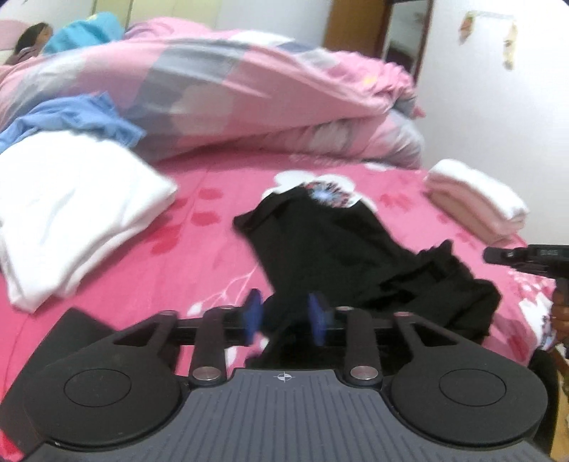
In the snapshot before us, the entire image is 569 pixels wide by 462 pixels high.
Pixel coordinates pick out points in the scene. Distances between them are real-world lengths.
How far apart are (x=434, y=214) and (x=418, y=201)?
6.4 centimetres

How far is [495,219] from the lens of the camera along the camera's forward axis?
47.9 centimetres

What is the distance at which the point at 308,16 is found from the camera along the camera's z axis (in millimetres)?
1919

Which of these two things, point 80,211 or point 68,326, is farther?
point 80,211

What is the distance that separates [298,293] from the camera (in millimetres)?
288

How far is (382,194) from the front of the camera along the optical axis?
623mm

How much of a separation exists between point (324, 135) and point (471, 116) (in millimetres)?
1401

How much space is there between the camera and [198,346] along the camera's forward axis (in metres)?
0.072

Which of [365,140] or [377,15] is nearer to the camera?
[365,140]

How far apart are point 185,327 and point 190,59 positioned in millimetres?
477

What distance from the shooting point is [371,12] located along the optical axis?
181.8 centimetres

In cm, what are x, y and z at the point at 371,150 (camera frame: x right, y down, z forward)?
(27.4, -25.7, 78.8)

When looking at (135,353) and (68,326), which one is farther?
(68,326)

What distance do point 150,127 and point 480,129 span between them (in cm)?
180.5

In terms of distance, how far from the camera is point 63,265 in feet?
0.625

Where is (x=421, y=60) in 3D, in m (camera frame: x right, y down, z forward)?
(1.136, -1.422, 1.658)

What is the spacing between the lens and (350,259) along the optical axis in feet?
1.187
